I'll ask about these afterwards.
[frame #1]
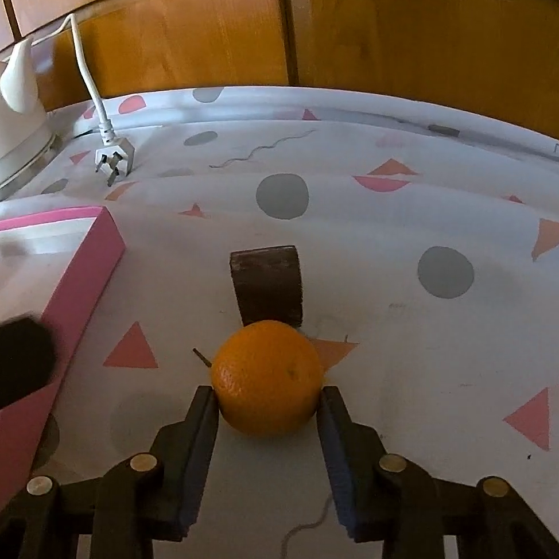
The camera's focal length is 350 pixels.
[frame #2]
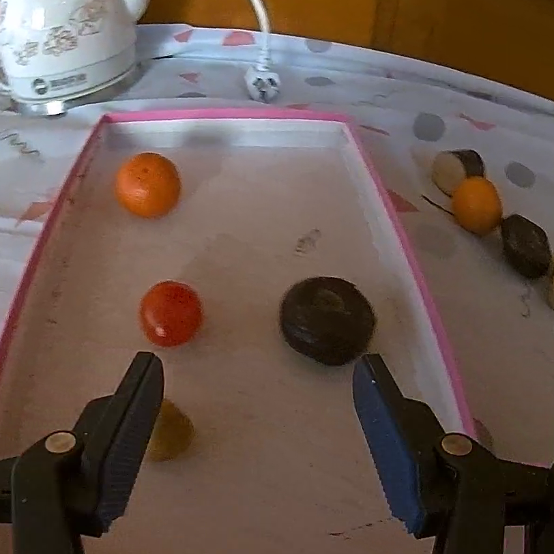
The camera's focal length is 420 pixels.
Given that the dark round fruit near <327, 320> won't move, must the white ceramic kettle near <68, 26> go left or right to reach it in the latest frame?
Right.
